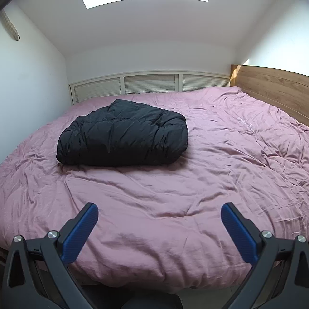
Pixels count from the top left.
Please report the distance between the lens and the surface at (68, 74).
Around 155.7 centimeters.
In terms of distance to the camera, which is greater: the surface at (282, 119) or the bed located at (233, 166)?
The surface at (282, 119).
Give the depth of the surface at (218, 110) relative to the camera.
Around 103.1 centimeters.
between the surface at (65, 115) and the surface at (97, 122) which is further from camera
The surface at (65, 115).
